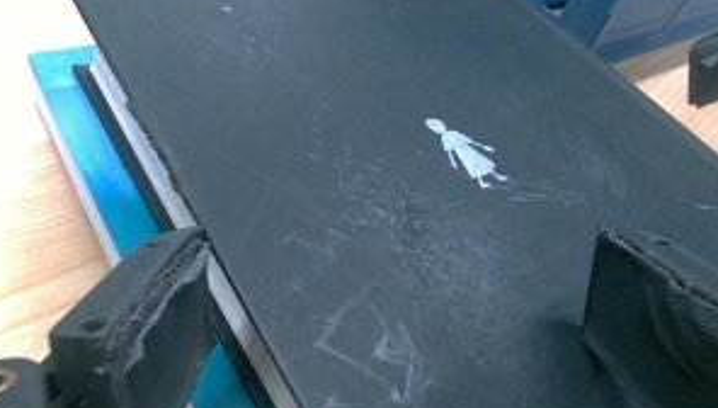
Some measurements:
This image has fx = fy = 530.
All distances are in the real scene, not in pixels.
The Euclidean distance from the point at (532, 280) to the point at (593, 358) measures 0.7 in.
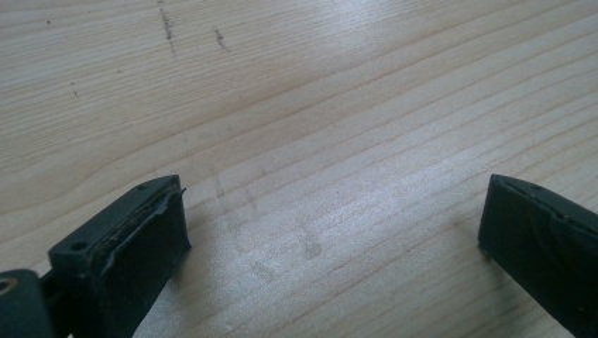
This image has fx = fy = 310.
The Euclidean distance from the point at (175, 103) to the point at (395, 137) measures 3.5 in.
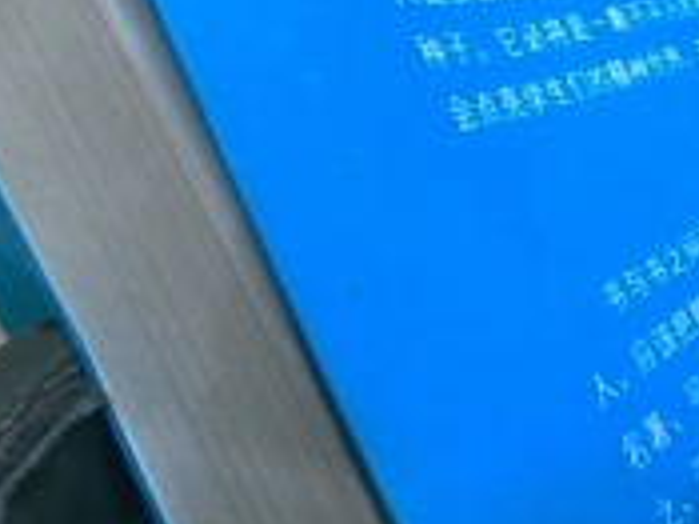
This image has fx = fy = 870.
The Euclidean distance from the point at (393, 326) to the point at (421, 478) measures 0.4 in.
